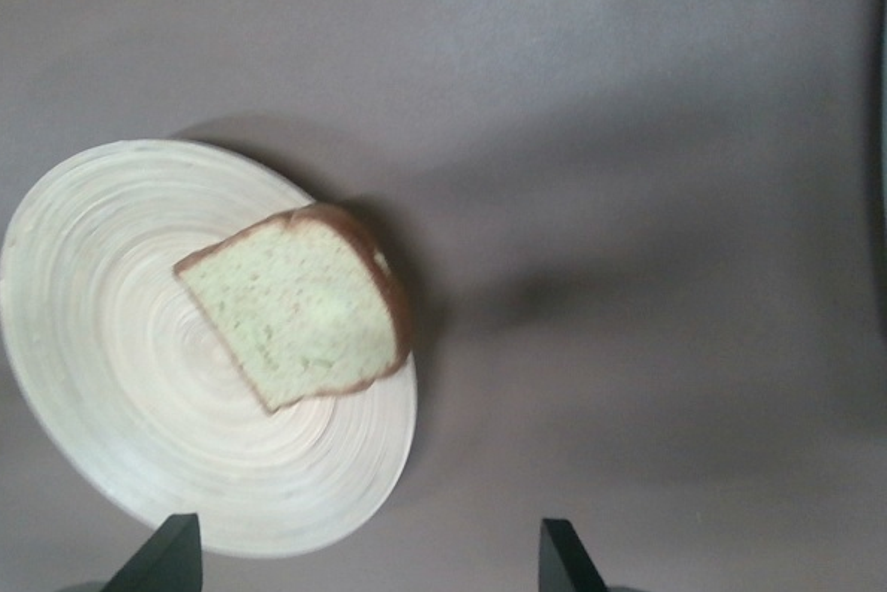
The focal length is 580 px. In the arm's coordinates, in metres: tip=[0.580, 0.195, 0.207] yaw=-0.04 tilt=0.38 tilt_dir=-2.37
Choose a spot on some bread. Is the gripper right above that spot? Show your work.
Bread: at (298, 312)
Spot straight below the gripper: (484, 293)
Gap right in the image ≈ -0.104 m
Gap up in the image ≈ -0.007 m
Image right, in the arm's axes = (cos(yaw), sin(yaw)) = (cos(-0.04), sin(-0.04)) = (0.999, -0.040)
Image up, in the arm's axes = (-sin(yaw), cos(yaw)) = (0.040, 0.999)
Move = gap right × image right + gap up × image up = -0.104 × (0.999, -0.040) + (-0.007) × (0.040, 0.999) = (-0.104, -0.003) m
Target = tip + move = (0.580, 0.195) + (-0.104, -0.003) = (0.476, 0.192) m
Length of the move = √((-0.104)² + (-0.003)²) = 0.104 m
Lined up (within 0.02 m)? 0.104 ≥ 0.02, so no
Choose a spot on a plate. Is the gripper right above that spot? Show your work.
Plate: at (128, 336)
Spot straight below the gripper: (484, 293)
Gap right in the image ≈ -0.257 m
Gap up in the image ≈ -0.052 m
Image right, in the arm's axes = (cos(yaw), sin(yaw)) = (cos(-0.04), sin(-0.04)) = (0.999, -0.040)
Image up, in the arm's axes = (-sin(yaw), cos(yaw)) = (0.040, 0.999)
Move = gap right × image right + gap up × image up = -0.257 × (0.999, -0.040) + (-0.052) × (0.040, 0.999) = (-0.259, -0.042) m
Target = tip + move = (0.580, 0.195) + (-0.259, -0.042) = (0.321, 0.153) m
Length of the move = √((-0.259)² + (-0.042)²) = 0.262 m
Lined up (within 0.02 m)? 0.262 ≥ 0.02, so no
